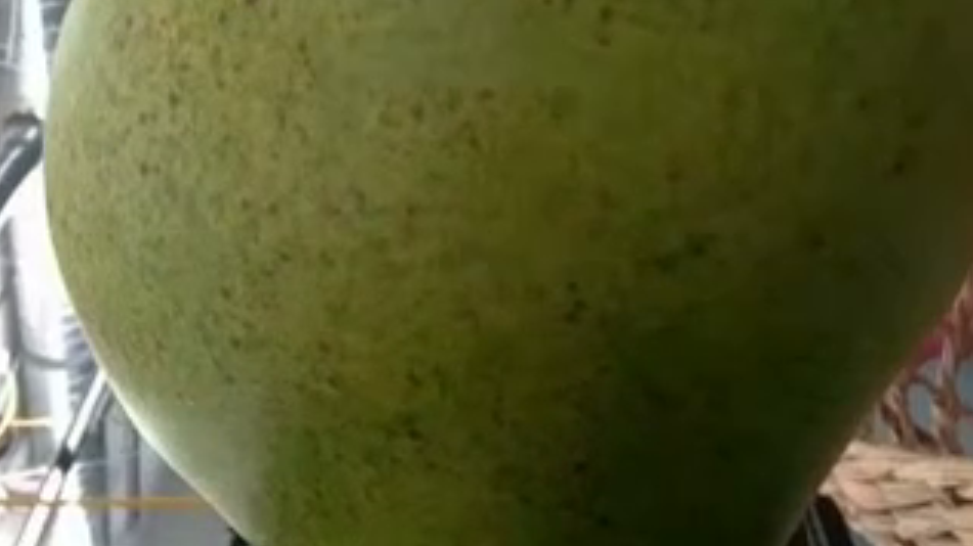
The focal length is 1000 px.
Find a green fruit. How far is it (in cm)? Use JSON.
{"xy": [532, 111], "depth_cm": 5.9}
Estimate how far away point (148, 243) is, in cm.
6.9
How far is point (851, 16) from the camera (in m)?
0.06
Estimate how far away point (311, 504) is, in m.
0.07
